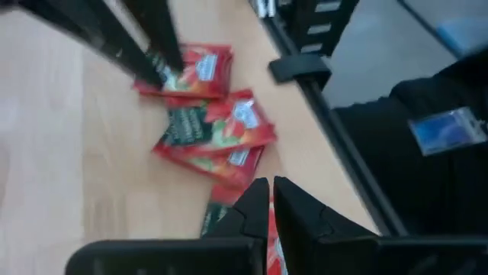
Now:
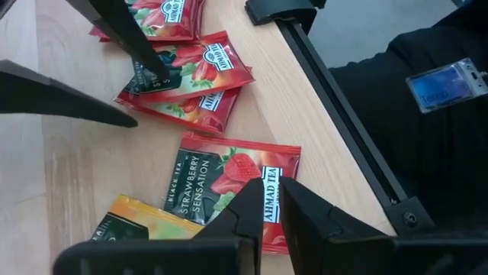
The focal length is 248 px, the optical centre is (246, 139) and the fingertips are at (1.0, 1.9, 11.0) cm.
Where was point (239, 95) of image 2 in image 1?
[263, 152]
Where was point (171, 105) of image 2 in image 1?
[203, 158]
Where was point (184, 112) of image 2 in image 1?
[214, 166]
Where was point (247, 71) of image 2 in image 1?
[271, 129]
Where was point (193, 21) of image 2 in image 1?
[223, 78]
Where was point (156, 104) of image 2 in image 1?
[189, 157]
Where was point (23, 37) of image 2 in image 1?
[70, 87]
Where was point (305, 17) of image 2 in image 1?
[322, 77]
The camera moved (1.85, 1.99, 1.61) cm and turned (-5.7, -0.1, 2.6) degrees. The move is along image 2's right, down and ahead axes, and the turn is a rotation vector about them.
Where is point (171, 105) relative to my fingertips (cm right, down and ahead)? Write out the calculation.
In image 1: (203, 158)
Lens distortion: small
Without the rotation = (203, 158) rotated by (5.7, 0.1, -2.6) degrees = (204, 135)
Disparity in x = 204 - 171 = 33 px
Pixels from centre = 204 - 246 = -42 px
Depth = (focal length * move right - pixels from centre * move ahead) / disparity = (248 * 1.85 - (-42) * 1.61) / 33 = (458.8 - (-67.62)) / 33 = 526.42 / 33 = 16.0 cm
Right of the camera = (x - centre x) * depth / focal length = (171 - 246) * 16.0 / 248 = -4.8 cm
Down from the camera = (y - centre y) * depth / focal length = (105 - 139) * 16.0 / 248 = -2.2 cm
From the fingertips = (right, down, depth) - fingertips = (-4.8, -2.2, 16.0) - (1.0, 1.9, 11.0) = (-5.8, -4.1, 5.0) cm
Is that point where the fingertips would close? no
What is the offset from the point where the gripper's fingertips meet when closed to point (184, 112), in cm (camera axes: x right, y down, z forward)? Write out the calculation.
In image 1: (214, 166)
Lens distortion: small
Without the rotation = (214, 166) rotated by (5.7, 0.1, -2.6) degrees = (215, 143)
Disparity in x = 215 - 184 = 31 px
Pixels from centre = 215 - 246 = -31 px
Depth = (focal length * move right - pixels from centre * move ahead) / disparity = (248 * 1.85 - (-31) * 1.61) / 31 = (458.8 - (-49.91)) / 31 = 508.71 / 31 = 16.4 cm
Right of the camera = (x - centre x) * depth / focal length = (184 - 246) * 16.4 / 248 = -4.1 cm
Down from the camera = (y - centre y) * depth / focal length = (112 - 139) * 16.4 / 248 = -1.8 cm
From the fingertips = (right, down, depth) - fingertips = (-4.1, -1.8, 16.4) - (1.0, 1.9, 11.0) = (-5.1, -3.7, 5.4) cm
Is that point where the fingertips would close? no
